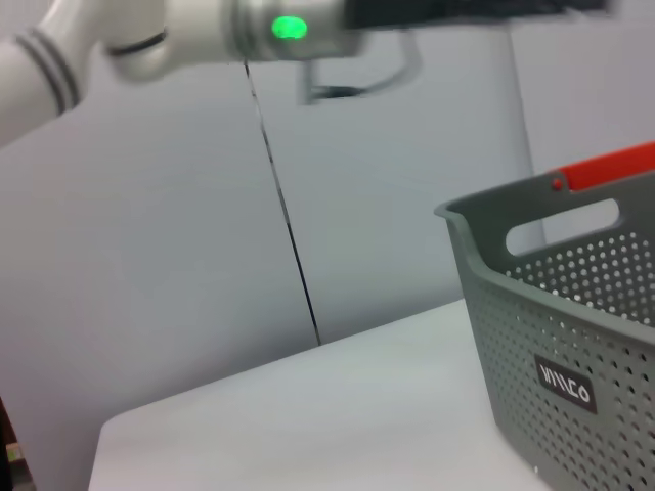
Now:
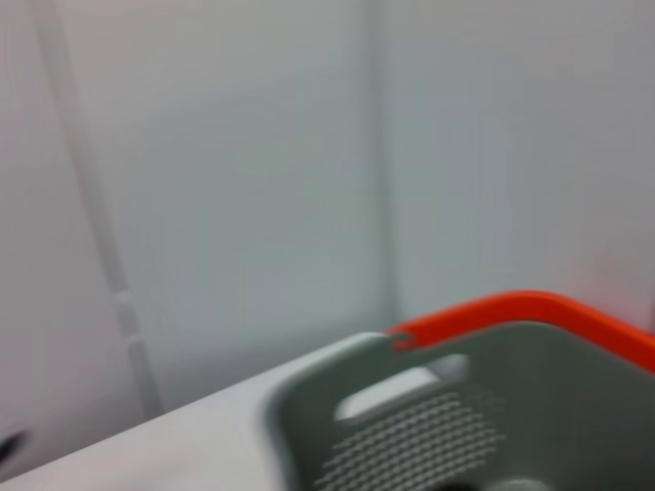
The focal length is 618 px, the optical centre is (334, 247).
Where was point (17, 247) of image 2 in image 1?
[224, 186]
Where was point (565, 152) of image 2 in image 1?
out of view
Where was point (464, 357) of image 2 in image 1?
[615, 204]
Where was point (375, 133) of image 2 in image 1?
[518, 93]
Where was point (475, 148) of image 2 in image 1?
[614, 61]
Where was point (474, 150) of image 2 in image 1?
[613, 64]
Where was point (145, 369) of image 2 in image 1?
[318, 310]
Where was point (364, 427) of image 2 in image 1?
[526, 264]
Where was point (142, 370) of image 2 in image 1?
[315, 311]
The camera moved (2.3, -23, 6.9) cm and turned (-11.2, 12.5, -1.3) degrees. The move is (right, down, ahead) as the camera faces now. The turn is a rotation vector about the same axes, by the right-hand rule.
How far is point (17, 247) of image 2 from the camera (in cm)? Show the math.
Same point in image 1: (224, 186)
Lens distortion: small
Corrected for the turn = (224, 186) rotated by (11.2, -12.5, 1.3) degrees = (71, 46)
Disparity in y = 46 − 247 = -201 px
Pixels from centre = 46 − 247 = -201 px
Depth = (focal length × move down − pixels from centre × move ahead) / disparity = (618 × (-23) − (-201) × 6.9) / (-201) = (-14214 − (-1386.9)) / (-201) = -12827.1 / (-201) = 63.8 cm
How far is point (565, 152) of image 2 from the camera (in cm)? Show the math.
Same point in image 1: out of view, so can't triangulate
Depth ≈ 49.4 cm
